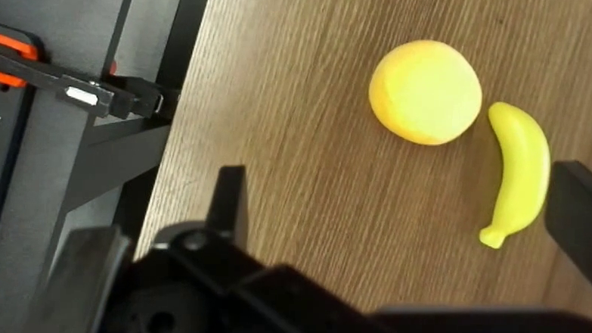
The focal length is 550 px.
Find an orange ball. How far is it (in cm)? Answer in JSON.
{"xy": [426, 92], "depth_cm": 33.6}
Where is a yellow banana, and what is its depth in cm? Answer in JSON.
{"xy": [518, 175], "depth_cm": 37.3}
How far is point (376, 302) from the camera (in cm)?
40.1
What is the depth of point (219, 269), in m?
0.107
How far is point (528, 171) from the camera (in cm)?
37.1
